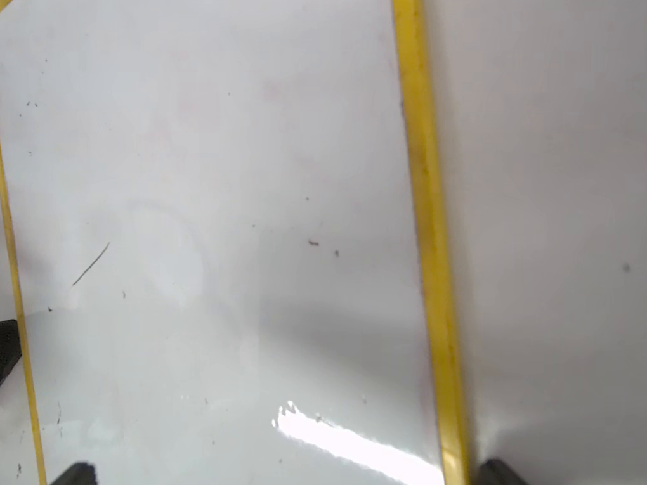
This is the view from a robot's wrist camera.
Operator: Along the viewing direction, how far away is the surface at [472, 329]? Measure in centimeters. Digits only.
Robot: 10.2
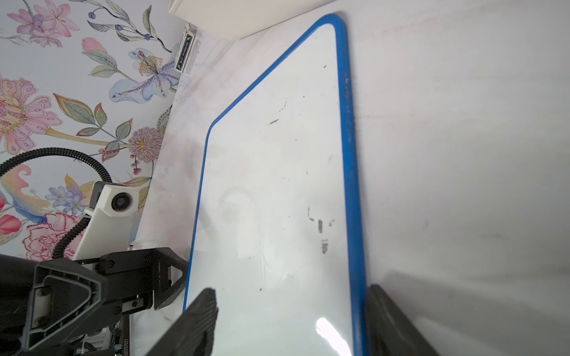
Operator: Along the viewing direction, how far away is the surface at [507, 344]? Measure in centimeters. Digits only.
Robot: 6.4
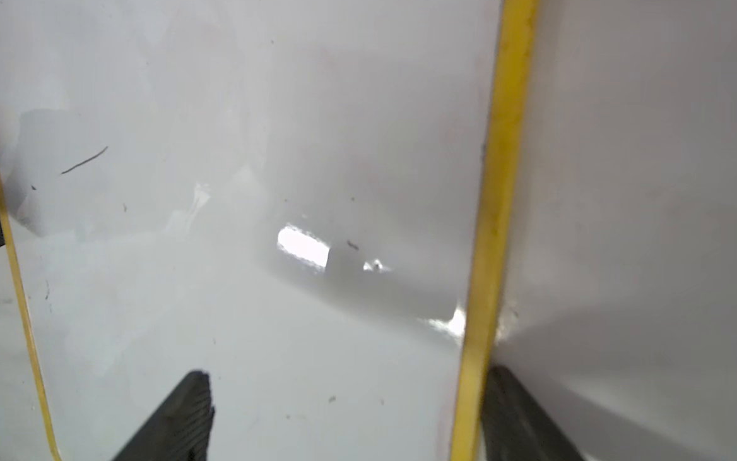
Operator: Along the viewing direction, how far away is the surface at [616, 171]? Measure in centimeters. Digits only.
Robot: 7.8
